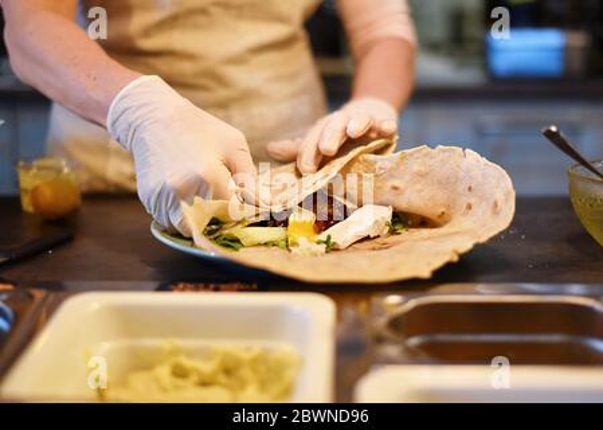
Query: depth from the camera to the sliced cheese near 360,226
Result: 1.145 m.
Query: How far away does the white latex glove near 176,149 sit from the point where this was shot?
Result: 1.158 m.
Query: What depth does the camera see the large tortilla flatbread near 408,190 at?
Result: 1.201 m.
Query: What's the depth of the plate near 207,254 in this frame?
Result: 1.065 m.
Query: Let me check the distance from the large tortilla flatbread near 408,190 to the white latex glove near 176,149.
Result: 0.218 m.
